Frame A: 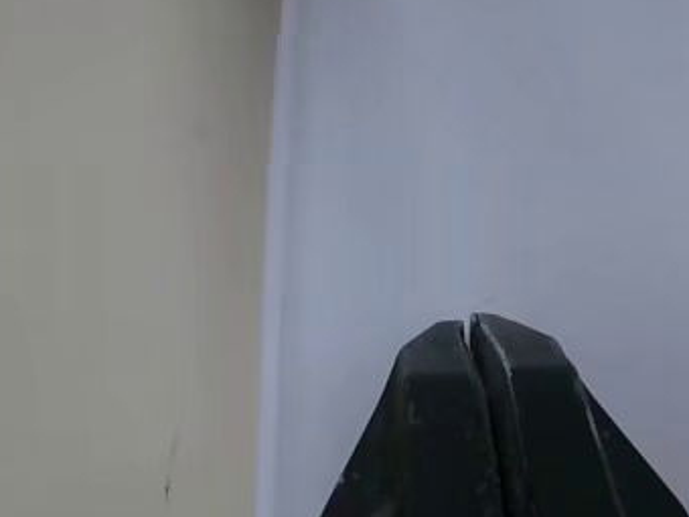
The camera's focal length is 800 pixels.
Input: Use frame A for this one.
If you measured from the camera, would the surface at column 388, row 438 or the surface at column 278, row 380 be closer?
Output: the surface at column 388, row 438
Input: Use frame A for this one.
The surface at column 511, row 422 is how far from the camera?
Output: roughly 2.7 in
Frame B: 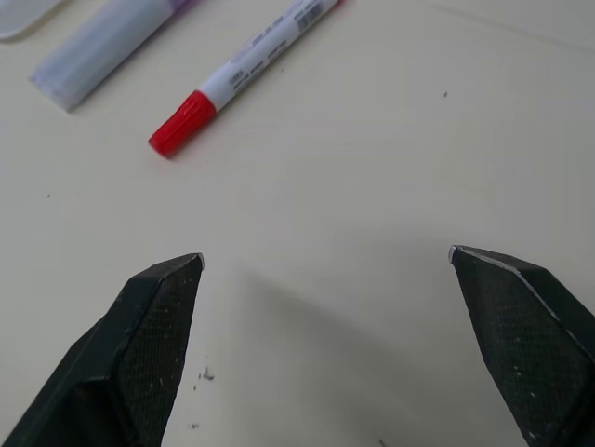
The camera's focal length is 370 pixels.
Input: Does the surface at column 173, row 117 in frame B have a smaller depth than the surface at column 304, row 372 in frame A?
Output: no
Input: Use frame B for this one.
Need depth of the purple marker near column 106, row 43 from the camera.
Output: roughly 7.1 in
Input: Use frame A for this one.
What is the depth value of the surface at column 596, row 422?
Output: roughly 2.8 in
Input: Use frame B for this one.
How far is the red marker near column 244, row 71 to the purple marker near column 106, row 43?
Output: roughly 2.9 in
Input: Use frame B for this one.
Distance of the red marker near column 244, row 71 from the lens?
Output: roughly 6.6 in
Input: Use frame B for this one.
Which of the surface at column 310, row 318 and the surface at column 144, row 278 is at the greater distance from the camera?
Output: the surface at column 310, row 318
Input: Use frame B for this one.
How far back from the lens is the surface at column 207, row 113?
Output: roughly 6.4 in
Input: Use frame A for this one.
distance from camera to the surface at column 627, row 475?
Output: roughly 2.6 in
